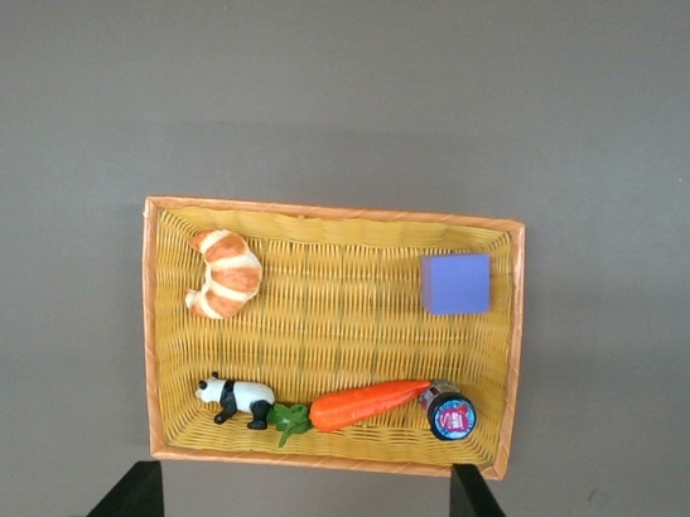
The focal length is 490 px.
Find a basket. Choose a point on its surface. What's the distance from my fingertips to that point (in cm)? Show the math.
Where the fingertips would meet: at (306, 492), depth ≈ 16.4 cm
Basket: at (337, 320), depth ≈ 57.5 cm
Ahead = object depth - fingertip depth = 57.5 - 16.4 = 41.1 cm
Right of the fingertips ≈ 1.1 cm
Down from the fingertips ≈ -4.7 cm
Total distance = √(ahead² + right² + down²) = √(41.1² + 1.1² + (-4.7)²) = 41.4 cm
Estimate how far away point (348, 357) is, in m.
0.580
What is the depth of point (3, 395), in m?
0.592
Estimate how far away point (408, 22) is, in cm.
53.7
